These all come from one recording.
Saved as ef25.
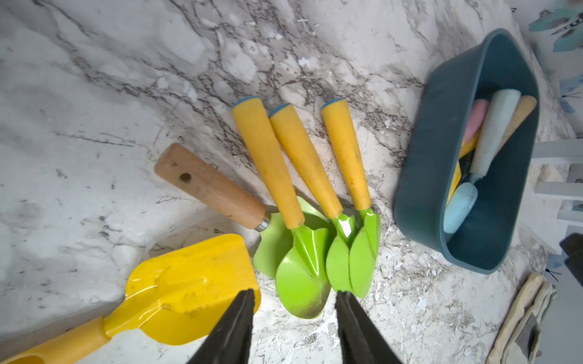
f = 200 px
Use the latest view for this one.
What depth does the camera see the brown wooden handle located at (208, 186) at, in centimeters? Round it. 14 cm.
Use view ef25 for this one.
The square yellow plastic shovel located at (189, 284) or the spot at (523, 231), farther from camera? The spot at (523, 231).
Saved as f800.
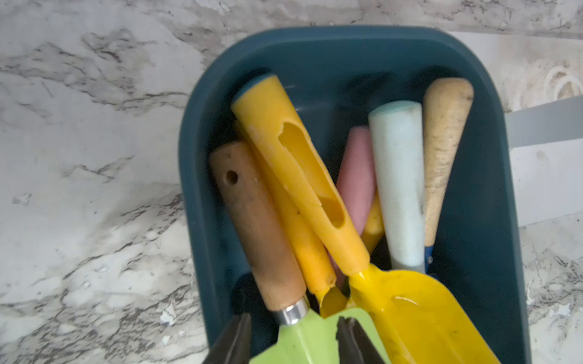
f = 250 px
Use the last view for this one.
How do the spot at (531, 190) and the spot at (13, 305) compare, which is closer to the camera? The spot at (13, 305).
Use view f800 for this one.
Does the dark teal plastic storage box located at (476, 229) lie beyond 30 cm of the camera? No.
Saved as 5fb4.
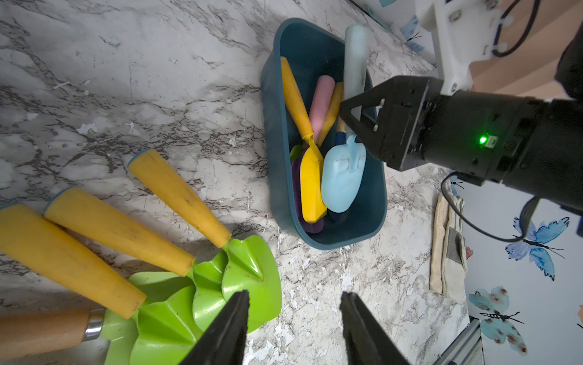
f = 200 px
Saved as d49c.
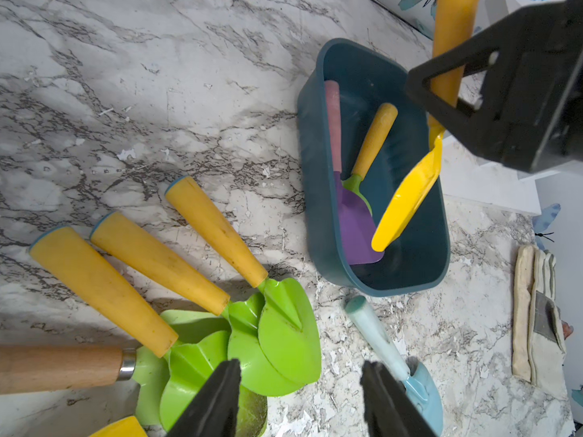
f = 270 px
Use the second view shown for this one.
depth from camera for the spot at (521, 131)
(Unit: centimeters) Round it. 18 cm.
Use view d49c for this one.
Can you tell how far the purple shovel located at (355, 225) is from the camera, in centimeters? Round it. 29 cm.
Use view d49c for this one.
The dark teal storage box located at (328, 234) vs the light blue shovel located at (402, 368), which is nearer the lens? The dark teal storage box.
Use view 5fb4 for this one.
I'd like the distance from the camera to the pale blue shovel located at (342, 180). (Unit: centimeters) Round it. 24 cm.
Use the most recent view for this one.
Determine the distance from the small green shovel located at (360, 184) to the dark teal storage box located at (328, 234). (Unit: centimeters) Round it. 13 cm.
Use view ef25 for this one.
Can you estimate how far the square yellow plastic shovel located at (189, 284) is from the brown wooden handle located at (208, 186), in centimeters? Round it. 7 cm.
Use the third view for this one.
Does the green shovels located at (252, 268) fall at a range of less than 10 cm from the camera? No.
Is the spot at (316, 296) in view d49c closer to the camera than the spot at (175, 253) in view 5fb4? No.
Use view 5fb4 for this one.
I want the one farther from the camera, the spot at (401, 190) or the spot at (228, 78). The spot at (401, 190).
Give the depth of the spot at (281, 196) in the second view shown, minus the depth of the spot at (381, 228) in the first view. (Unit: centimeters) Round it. -13 cm.
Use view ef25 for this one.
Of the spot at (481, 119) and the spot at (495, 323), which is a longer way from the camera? The spot at (495, 323).
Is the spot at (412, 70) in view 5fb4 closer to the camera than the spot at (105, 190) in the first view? No.
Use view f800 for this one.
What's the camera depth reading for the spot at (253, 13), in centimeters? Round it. 16 cm.
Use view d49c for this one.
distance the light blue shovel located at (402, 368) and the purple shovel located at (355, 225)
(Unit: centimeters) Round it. 16 cm.
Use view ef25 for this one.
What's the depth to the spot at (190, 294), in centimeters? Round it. 16 cm.
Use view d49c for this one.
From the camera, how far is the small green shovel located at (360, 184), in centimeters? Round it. 34 cm.
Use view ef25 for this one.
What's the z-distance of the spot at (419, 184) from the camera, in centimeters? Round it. 22 cm.
